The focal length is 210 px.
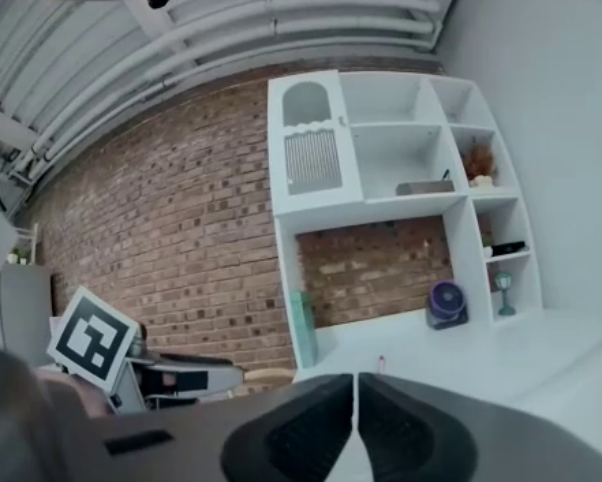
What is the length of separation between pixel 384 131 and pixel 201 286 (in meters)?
1.096

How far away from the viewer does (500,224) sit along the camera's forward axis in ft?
2.177

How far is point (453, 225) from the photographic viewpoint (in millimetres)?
705

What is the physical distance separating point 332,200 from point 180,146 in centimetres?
116.0

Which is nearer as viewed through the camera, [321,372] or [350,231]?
[321,372]

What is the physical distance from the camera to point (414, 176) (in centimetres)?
87.5

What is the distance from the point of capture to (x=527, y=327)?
1.215 feet

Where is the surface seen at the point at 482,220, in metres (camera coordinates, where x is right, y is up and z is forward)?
(0.871, 0.132, 0.760)

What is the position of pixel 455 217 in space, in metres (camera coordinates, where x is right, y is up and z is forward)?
(0.619, 0.115, 0.690)

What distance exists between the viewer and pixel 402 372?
0.419m

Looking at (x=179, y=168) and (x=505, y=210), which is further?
(x=179, y=168)

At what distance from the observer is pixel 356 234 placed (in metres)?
0.943

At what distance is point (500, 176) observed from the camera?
2.067 feet

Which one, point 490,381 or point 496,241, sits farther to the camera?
point 496,241

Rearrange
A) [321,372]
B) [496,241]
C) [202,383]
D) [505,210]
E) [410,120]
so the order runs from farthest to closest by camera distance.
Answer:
1. [410,120]
2. [496,241]
3. [505,210]
4. [321,372]
5. [202,383]

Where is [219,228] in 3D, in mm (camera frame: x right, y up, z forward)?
(-419, 67, 1075)

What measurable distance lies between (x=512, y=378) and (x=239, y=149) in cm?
144.7

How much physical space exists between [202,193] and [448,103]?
1409 mm

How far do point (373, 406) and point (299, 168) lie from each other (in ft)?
2.362

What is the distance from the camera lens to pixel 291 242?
82.6cm

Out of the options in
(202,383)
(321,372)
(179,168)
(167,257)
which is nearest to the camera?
(202,383)

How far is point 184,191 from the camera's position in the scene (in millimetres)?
1171

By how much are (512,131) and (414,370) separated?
3.694ft
